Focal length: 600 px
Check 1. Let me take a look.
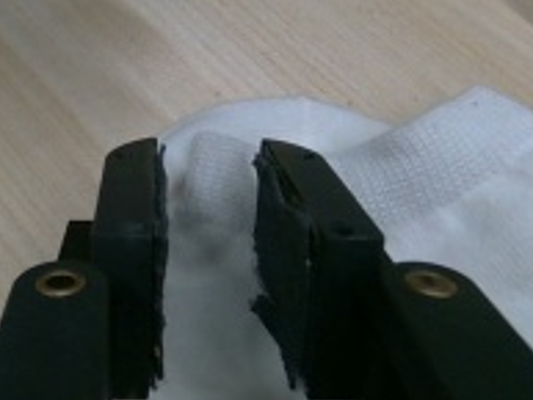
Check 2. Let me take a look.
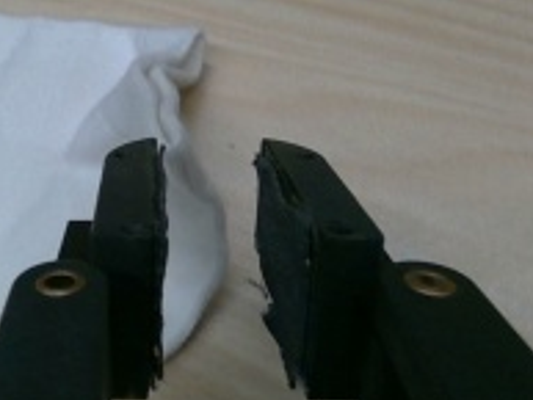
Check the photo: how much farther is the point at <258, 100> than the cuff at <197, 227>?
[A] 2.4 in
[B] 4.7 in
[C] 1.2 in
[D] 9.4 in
C
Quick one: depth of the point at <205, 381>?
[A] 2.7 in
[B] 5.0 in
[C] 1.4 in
B
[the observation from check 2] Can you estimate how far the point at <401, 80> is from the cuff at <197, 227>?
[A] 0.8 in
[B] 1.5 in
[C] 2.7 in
C
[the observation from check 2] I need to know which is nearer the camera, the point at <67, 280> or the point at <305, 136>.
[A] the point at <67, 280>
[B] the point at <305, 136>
A
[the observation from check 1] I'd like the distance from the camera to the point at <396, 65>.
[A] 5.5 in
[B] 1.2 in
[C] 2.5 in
A
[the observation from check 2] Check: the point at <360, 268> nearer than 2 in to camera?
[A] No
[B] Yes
A
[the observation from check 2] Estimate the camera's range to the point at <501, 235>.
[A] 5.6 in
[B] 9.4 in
A
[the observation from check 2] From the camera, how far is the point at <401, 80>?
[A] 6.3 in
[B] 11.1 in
A
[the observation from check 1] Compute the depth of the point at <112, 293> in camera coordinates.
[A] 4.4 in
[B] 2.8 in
B
